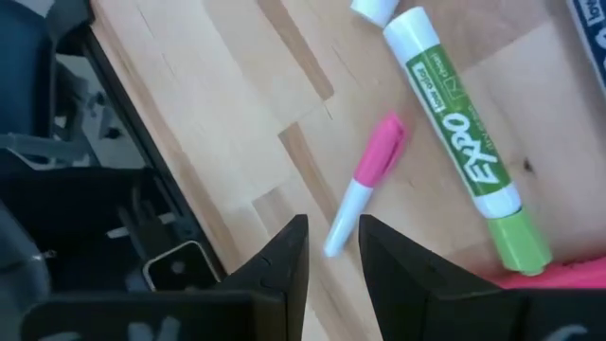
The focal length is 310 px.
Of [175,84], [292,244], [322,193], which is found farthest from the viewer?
[175,84]

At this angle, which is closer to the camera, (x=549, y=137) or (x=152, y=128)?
(x=549, y=137)

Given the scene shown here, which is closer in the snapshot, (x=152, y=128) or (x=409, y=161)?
(x=409, y=161)

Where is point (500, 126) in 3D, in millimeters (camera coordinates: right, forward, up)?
(84, 130, 20)

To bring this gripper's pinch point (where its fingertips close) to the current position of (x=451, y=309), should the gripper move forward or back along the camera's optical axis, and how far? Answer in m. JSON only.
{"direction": "back", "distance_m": 0.059}

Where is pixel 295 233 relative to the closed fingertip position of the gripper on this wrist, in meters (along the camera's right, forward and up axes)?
(-0.013, -0.022, 0.001)

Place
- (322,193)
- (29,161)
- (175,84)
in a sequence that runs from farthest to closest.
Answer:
(29,161)
(175,84)
(322,193)

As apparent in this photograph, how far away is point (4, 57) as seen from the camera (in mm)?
840

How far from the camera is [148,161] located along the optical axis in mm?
234

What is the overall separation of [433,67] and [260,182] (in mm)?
117

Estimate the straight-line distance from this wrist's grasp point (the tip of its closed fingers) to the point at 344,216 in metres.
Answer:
0.06

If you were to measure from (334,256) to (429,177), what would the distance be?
7.1 centimetres

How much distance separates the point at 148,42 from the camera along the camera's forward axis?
0.690 ft

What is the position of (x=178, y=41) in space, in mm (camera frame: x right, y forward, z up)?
(-82, 198, 85)

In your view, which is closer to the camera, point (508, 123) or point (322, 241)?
point (508, 123)

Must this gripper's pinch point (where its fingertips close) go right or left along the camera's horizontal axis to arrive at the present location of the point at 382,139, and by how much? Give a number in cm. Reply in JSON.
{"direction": "right", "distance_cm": 2.7}

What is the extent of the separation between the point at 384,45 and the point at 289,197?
0.10 m

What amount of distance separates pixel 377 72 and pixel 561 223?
10.3 centimetres

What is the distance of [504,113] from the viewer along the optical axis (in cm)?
12.9

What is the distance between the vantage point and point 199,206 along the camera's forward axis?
223mm

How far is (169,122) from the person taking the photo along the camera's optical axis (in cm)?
21.9

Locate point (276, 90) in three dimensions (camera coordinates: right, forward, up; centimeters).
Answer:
(-1.5, 17.4, 4.6)

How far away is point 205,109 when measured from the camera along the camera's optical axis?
20.0cm

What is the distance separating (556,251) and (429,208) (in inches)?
2.11

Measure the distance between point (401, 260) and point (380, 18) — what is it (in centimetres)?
10.6

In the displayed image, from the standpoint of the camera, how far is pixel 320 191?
17.6 cm

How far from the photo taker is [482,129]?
123 mm
